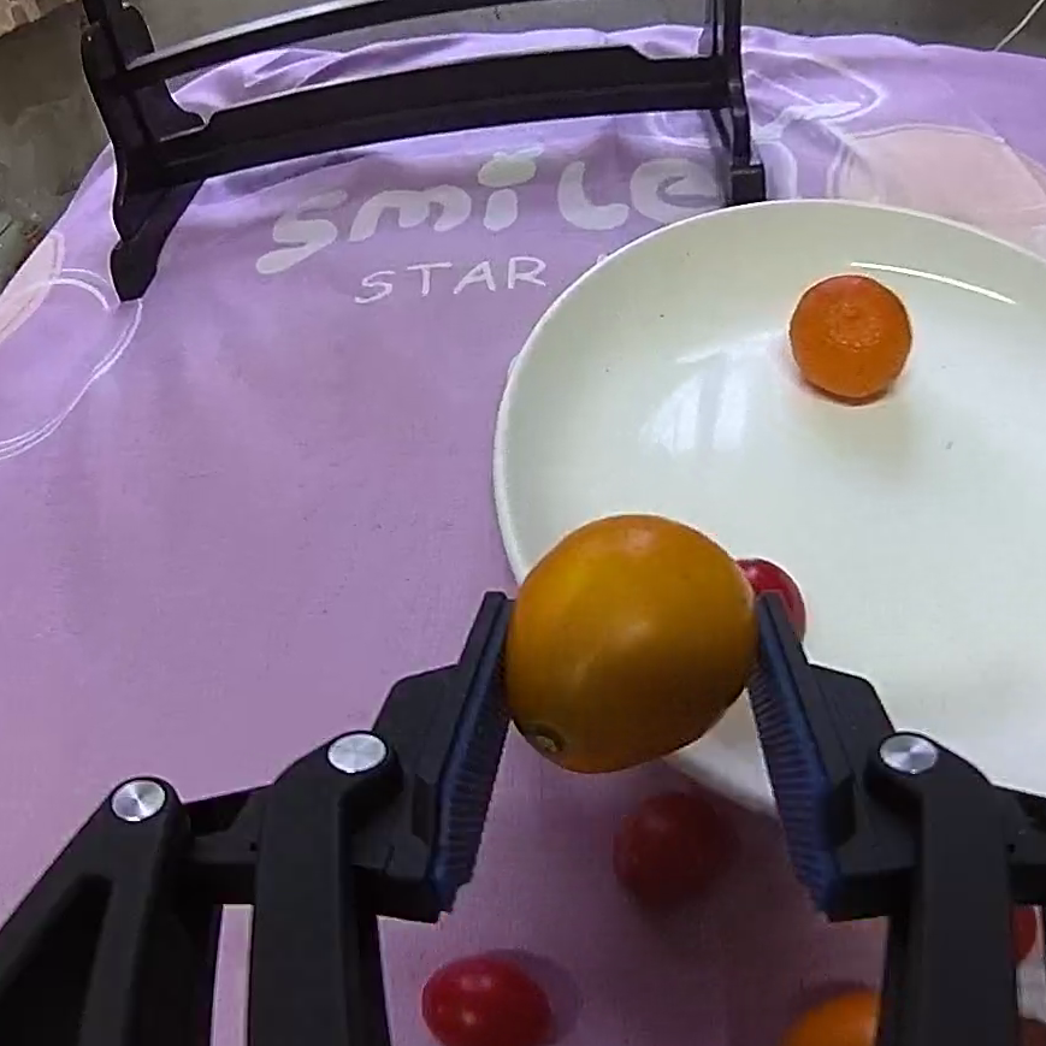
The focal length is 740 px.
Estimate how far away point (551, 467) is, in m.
0.231
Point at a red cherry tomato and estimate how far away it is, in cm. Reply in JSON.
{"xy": [483, 1006], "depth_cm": 12.8}
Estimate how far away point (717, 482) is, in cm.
24.4
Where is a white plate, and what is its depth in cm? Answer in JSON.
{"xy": [1011, 539], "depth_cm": 22.3}
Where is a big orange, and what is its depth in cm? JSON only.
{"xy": [630, 637], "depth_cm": 9.7}
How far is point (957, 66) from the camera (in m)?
0.436
